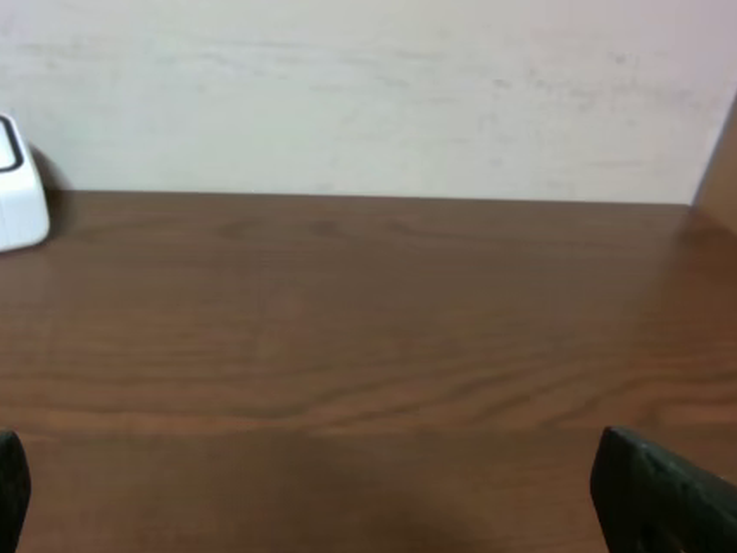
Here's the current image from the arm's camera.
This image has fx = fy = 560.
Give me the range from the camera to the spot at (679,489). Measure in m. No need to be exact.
0.08 metres

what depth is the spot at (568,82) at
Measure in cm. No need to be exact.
61 centimetres

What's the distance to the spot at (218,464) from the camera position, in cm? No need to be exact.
29 centimetres

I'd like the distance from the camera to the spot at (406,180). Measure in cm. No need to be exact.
63 centimetres

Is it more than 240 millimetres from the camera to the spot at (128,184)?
yes

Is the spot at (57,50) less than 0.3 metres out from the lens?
no

